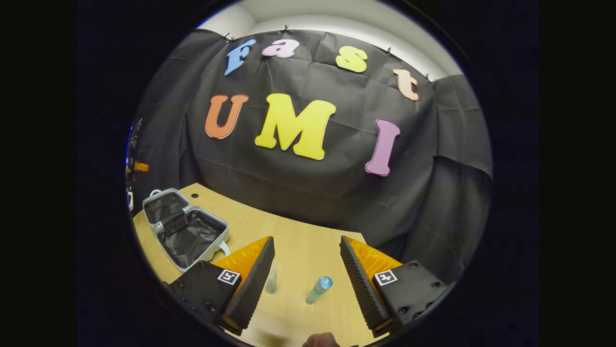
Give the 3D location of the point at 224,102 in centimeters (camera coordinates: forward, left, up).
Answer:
(67.2, 47.3, 47.1)

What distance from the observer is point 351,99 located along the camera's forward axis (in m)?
0.62

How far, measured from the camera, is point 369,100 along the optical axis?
620mm

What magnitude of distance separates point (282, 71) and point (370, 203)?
89.0cm

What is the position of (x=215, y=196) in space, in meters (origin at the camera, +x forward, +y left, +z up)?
(0.770, 0.548, -0.137)

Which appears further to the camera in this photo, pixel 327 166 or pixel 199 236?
pixel 327 166

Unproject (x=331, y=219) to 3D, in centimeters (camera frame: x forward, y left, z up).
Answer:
(75.0, -11.4, -25.1)

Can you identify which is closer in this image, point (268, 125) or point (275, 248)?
point (275, 248)

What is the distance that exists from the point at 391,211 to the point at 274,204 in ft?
2.08

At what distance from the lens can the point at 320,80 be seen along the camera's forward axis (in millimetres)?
613

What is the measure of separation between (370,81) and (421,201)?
2.665 ft

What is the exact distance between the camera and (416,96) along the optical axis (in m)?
0.60

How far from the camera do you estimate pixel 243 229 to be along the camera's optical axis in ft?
1.90

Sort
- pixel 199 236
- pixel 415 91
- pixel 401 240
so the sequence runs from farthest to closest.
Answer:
pixel 401 240 → pixel 415 91 → pixel 199 236

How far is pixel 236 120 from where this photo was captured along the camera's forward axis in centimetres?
68.9

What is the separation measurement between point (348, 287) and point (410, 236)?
25.23 inches

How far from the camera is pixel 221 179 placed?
76.1cm

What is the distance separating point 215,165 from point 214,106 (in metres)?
0.40

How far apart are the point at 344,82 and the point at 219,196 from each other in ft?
3.23

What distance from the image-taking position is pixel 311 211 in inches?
29.40

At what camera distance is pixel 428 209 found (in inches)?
26.85

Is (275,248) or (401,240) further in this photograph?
(401,240)

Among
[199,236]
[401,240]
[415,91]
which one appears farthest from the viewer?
[401,240]
